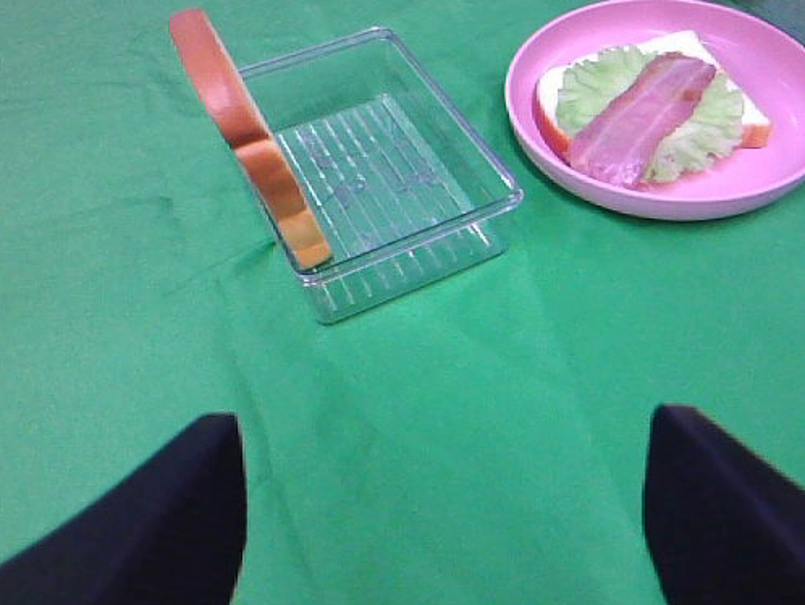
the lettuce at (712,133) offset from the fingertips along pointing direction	15.1 inches
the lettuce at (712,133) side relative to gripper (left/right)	right
